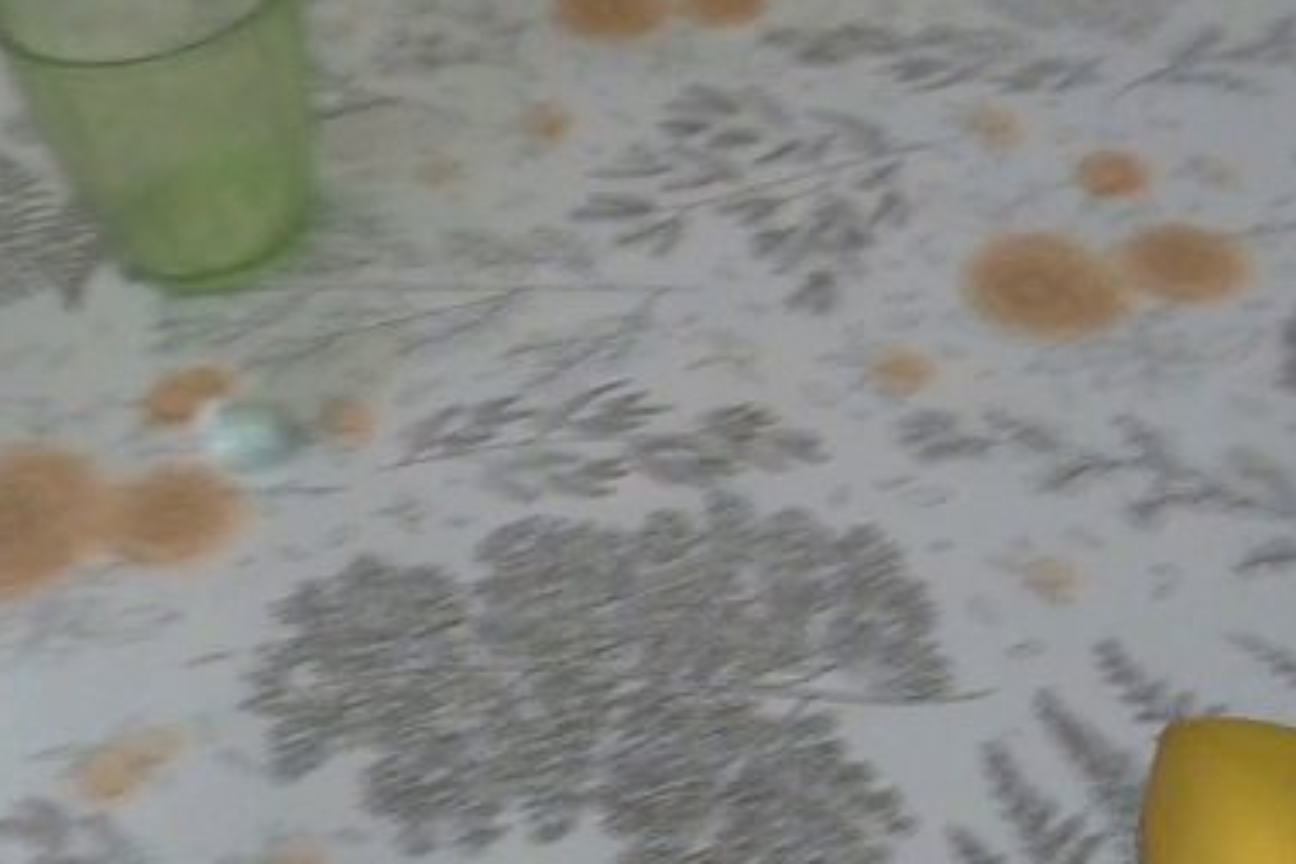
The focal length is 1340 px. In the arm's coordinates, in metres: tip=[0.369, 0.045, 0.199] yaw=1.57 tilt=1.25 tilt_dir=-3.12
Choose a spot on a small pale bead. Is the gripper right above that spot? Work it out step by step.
Small pale bead: at (248, 433)
Where the gripper would land: below the picture
Gap right in the picture ~ -0.068 m
Gap up in the picture ~ 0.180 m
Picture right, in the arm's axes = (cos(yaw), sin(yaw)) = (cos(1.57), sin(1.57)) = (0.001, 1.000)
Picture up, in the arm's axes = (-sin(yaw), cos(yaw)) = (-1.000, 0.001)
Move = gap right * picture right + gap up * picture up = -0.068 * (0.001, 1.000) + 0.180 * (-1.000, 0.001) = (-0.180, -0.068) m
Target = tip + move = (0.369, 0.045) + (-0.180, -0.068) = (0.189, -0.023) m
Length of the move = sqrt((-0.180)**2 + (-0.068)**2) = 0.192 m
Lined up (within 0.02 m)? 0.192 >= 0.02, so no
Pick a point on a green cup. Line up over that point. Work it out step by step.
Green cup: at (152, 84)
Where the gripper would land: below the picture
Gap right in the picture ~ -0.081 m
Gap up in the picture ~ 0.228 m
Picture right, in the arm's axes = (cos(yaw), sin(yaw)) = (cos(1.57), sin(1.57)) = (0.001, 1.000)
Picture up, in the arm's axes = (-sin(yaw), cos(yaw)) = (-1.000, 0.001)
Move = gap right * picture right + gap up * picture up = -0.081 * (0.001, 1.000) + 0.228 * (-1.000, 0.001) = (-0.228, -0.081) m
Target = tip + move = (0.369, 0.045) + (-0.228, -0.081) = (0.141, -0.036) m
Length of the move = sqrt((-0.228)**2 + (-0.081)**2) = 0.242 m
Lined up before the move (within 0.02 m)? 0.242 >= 0.02, so no
